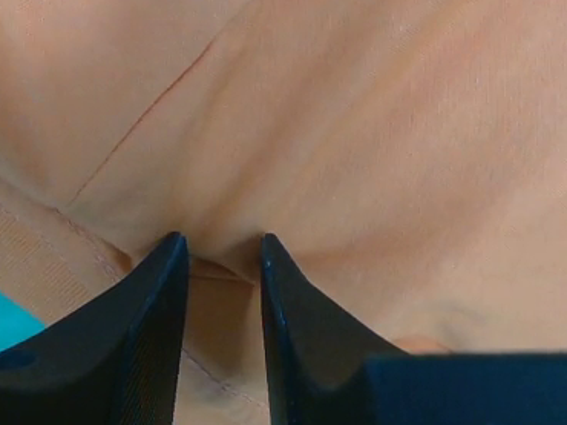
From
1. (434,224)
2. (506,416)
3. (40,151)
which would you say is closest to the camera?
(506,416)

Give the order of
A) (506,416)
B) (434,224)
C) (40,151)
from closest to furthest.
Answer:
(506,416) → (40,151) → (434,224)

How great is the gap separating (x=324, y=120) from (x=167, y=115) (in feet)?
0.12

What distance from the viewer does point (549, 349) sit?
177mm

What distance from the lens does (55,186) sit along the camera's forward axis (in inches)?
5.34

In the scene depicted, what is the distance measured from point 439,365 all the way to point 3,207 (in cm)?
12.9

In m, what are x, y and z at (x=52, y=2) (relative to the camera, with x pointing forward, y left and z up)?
(0.120, 0.049, 0.044)

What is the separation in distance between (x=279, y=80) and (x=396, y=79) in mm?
28

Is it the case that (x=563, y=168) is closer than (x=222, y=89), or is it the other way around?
(x=222, y=89)

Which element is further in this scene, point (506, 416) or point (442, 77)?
point (442, 77)

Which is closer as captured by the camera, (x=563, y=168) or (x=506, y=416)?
(x=506, y=416)

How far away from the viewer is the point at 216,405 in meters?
0.17

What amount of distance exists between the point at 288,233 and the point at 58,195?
0.183ft

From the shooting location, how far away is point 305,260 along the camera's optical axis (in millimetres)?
153

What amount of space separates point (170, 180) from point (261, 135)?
0.92 inches

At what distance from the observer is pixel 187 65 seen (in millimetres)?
130

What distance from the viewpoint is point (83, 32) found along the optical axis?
0.407ft

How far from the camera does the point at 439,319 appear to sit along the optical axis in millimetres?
166

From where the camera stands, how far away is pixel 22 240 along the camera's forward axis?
0.14 meters

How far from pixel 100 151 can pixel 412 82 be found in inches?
2.93

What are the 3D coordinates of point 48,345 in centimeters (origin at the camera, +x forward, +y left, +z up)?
(7.9, 3.1, -1.8)

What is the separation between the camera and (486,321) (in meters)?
0.17

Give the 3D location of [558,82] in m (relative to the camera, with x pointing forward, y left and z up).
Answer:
(0.147, -0.067, 0.032)
